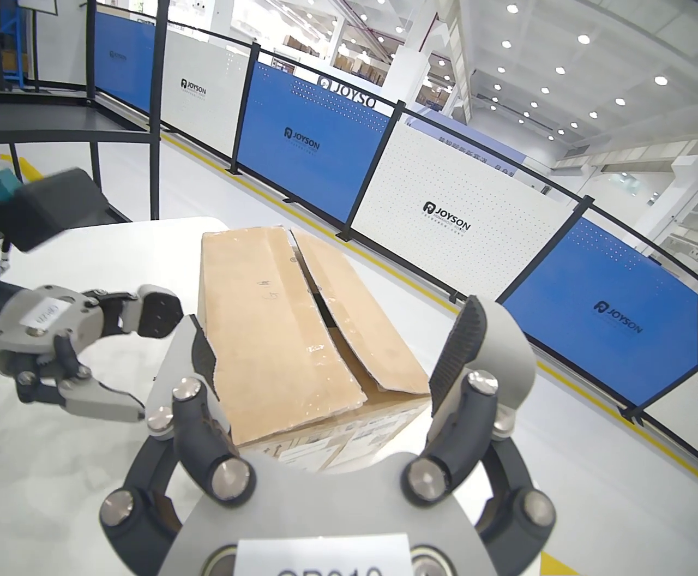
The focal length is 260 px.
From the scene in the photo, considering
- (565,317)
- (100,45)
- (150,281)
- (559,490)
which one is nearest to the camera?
(150,281)

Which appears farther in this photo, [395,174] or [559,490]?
[395,174]

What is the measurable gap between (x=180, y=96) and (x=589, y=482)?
4.569 metres

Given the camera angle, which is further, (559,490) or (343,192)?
(343,192)

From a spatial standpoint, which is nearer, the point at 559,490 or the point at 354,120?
the point at 559,490

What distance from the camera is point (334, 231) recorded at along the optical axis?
8.282 ft

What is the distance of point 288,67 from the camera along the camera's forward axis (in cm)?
224.4

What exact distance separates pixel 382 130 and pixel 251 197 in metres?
1.307

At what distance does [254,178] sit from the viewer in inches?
110.85

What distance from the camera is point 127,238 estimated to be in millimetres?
570

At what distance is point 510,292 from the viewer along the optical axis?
210.4cm

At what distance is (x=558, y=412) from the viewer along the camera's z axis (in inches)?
65.26

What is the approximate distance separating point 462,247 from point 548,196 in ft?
2.255

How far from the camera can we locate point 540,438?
1.423 m

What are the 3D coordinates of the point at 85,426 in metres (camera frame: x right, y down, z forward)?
(-0.289, 0.159, 0.298)

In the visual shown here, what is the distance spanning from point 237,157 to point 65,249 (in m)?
2.629

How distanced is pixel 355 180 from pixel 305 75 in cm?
100.6

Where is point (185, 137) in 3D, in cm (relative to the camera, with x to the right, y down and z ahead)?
(-171.9, -173.8, 295.2)

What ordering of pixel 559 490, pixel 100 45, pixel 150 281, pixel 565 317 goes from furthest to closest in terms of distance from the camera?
pixel 100 45
pixel 565 317
pixel 559 490
pixel 150 281

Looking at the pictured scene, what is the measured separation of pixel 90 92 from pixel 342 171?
1.829 meters

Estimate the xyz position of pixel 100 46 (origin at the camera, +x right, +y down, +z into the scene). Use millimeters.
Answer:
(-2664, -2801, 2694)

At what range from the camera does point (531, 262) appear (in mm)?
1953

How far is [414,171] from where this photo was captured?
2121 millimetres
